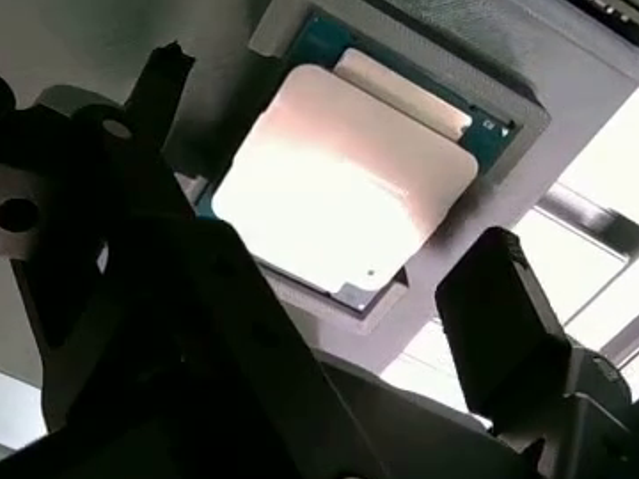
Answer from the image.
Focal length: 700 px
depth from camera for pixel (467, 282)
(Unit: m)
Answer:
0.15 m.
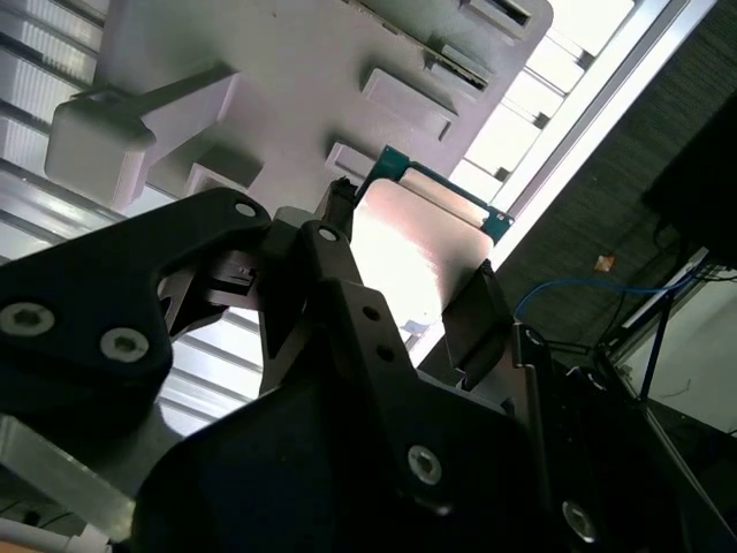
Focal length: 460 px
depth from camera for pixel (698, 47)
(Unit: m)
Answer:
0.94 m.
